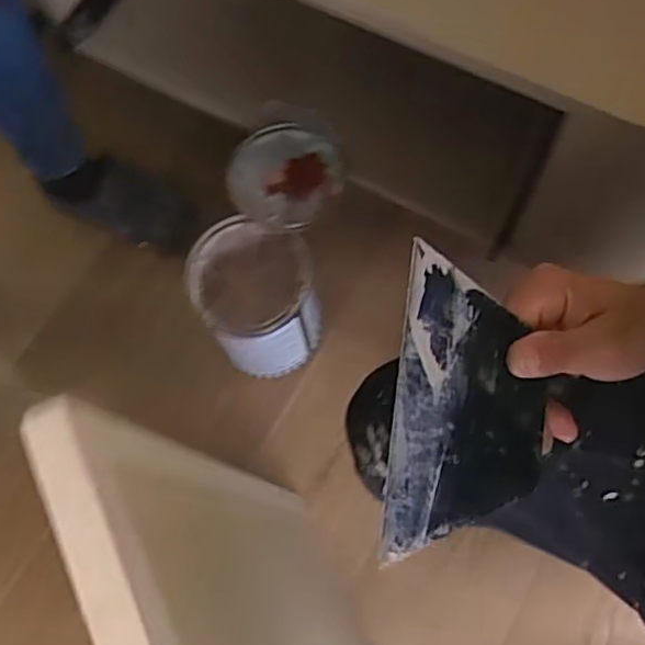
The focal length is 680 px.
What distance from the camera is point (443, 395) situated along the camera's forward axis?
0.328m

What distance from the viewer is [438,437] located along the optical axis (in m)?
0.326

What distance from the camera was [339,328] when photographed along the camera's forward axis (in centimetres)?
90.2

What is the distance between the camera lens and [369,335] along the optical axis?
0.878m

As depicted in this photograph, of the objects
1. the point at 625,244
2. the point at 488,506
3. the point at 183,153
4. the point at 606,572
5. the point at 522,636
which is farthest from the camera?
the point at 183,153

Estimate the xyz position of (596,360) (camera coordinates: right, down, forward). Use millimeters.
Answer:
(148, 20, 367)

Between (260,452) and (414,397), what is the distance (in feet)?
2.234

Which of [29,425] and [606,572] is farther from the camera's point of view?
[606,572]

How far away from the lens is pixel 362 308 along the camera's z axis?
34.59 inches

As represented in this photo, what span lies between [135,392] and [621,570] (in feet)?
2.046

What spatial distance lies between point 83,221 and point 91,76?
0.230 metres

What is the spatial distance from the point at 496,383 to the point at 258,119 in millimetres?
682

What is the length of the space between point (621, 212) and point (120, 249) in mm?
789

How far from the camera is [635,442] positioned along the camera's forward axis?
1.733 feet

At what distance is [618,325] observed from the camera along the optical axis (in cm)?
36.4

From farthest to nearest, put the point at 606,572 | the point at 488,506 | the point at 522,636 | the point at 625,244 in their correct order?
the point at 522,636 > the point at 625,244 > the point at 606,572 > the point at 488,506

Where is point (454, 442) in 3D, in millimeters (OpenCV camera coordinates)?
(64, 59, 331)

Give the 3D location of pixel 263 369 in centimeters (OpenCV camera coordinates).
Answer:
(-8.6, 6.8, 99.4)

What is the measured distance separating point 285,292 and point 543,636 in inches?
22.60

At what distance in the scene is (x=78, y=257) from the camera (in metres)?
1.154

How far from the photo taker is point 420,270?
0.321 meters

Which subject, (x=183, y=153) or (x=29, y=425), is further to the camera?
(x=183, y=153)

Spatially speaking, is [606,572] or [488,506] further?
[606,572]
